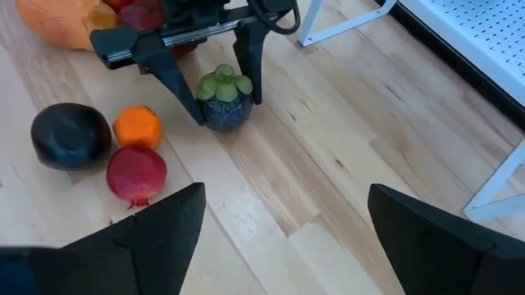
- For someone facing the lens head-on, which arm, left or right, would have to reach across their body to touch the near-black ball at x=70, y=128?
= left
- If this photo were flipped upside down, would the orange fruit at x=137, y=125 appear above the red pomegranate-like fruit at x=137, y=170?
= no
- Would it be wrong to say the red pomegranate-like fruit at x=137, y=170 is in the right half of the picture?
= yes
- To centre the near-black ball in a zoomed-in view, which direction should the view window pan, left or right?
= left
